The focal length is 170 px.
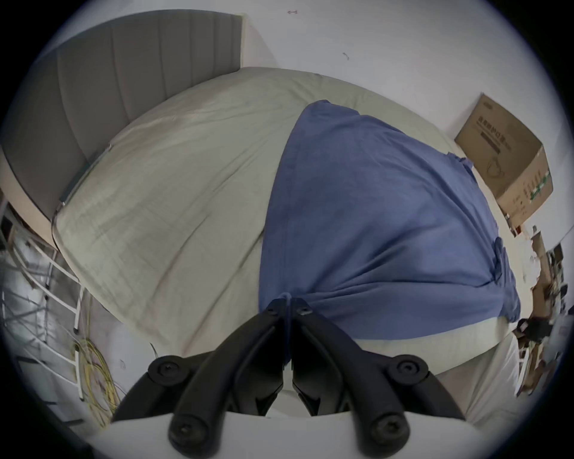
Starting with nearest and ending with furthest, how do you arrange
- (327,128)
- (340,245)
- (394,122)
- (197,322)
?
(197,322) → (340,245) → (327,128) → (394,122)

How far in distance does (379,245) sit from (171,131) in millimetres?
367

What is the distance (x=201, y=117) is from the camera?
9.99 inches

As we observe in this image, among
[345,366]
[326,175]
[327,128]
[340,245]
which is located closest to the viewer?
[345,366]

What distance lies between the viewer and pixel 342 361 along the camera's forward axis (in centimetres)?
4.8

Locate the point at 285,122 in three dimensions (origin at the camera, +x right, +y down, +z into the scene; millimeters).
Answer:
(-4, -191, 262)

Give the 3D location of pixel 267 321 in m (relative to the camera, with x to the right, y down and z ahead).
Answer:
(-0.010, 0.047, 0.078)

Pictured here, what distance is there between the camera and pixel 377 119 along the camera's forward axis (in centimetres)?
30.0

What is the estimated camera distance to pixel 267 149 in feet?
0.69

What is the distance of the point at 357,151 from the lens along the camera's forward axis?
9.16 inches

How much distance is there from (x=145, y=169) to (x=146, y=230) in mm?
111

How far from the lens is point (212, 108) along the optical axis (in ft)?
0.92

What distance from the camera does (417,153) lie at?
0.825ft

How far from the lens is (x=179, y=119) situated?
0.25 metres

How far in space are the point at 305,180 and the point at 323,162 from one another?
0.150 feet

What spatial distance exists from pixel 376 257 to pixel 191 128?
1.099ft

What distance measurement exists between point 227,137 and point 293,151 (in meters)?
0.10

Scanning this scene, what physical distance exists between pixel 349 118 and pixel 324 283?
1.058 ft

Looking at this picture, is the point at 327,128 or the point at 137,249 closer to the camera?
the point at 137,249

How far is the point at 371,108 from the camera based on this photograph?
1.386 ft

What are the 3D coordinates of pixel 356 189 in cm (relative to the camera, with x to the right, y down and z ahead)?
(8.3, -4.9, 19.0)

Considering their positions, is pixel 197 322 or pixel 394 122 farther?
pixel 394 122

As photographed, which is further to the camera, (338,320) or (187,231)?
(187,231)
